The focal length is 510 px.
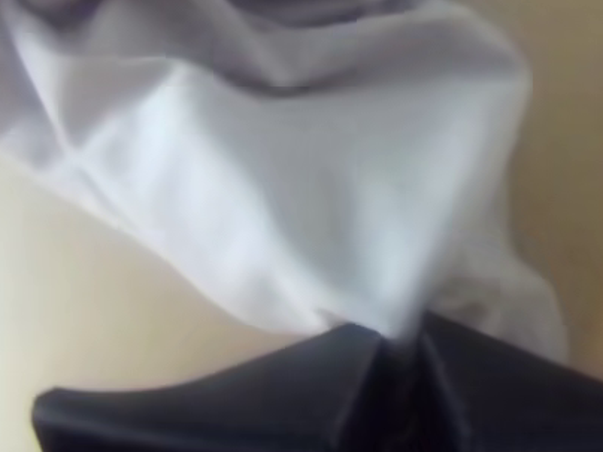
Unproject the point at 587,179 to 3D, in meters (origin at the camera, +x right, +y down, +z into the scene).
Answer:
(0.161, -0.025, 0.258)

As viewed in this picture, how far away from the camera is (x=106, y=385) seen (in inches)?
11.26

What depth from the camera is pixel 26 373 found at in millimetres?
297

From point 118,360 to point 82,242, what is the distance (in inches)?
2.99

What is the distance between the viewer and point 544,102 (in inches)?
10.69

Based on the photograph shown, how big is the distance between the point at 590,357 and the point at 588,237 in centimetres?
6.7

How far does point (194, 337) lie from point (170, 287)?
32 mm

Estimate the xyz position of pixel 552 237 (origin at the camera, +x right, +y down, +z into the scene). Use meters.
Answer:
(0.136, 0.008, 0.256)

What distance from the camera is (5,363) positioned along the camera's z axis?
30.2 cm

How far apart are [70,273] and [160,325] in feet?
0.239

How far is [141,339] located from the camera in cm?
28.7

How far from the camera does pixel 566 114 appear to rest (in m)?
0.268

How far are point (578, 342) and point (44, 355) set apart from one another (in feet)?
1.054

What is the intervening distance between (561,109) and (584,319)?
0.409 feet

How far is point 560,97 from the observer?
10.64 inches

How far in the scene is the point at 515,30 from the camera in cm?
28.4

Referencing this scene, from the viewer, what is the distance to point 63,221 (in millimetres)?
312

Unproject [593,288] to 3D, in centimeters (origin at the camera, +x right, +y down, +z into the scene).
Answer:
(15.6, 3.7, 24.5)
